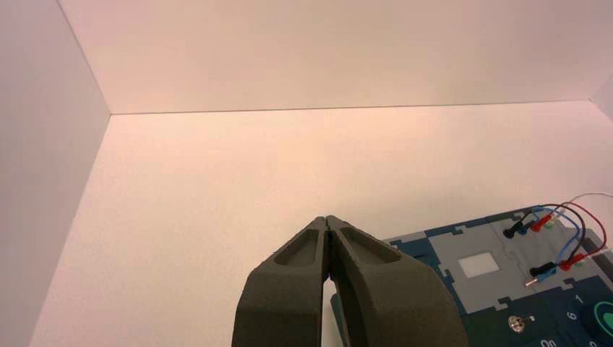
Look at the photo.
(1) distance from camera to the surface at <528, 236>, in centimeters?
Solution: 43.6 centimeters
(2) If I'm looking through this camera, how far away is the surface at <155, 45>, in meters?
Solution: 0.542 meters
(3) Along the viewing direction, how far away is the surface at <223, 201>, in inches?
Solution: 20.8 inches
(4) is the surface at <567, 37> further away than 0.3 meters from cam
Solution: Yep
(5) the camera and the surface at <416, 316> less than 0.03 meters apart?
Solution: Nope
